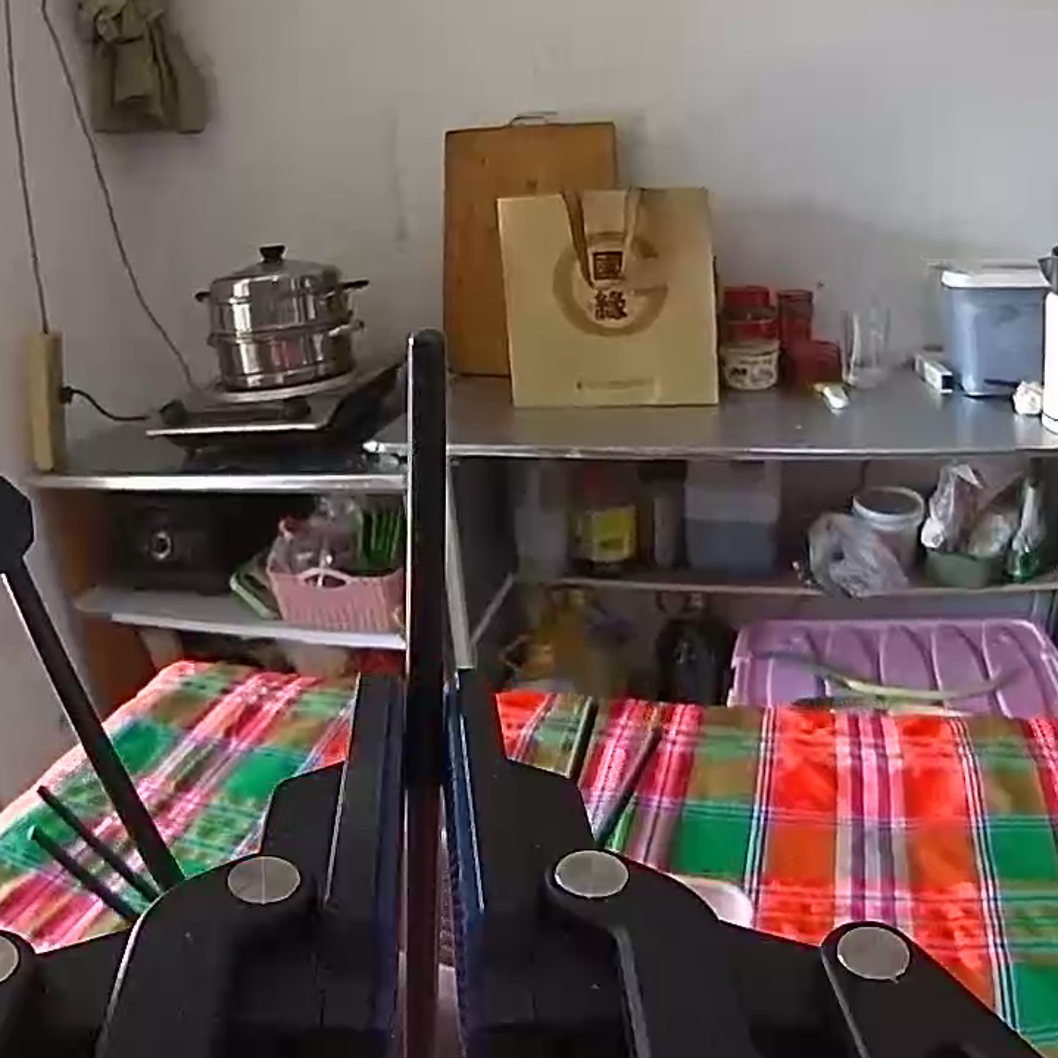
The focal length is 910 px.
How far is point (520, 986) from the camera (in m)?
0.069
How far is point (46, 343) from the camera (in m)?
1.447
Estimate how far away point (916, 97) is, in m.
1.243
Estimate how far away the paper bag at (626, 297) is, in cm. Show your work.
Actual span ≈ 30.9 cm
Edges: (504, 304), (714, 293)
Span in the image = √((714 - 504)² + (304 - 293)²) = 210 px
Distance from the camera = focal length × actual span / span in the image = 910 × 30.9 / 210 = 133.9 cm
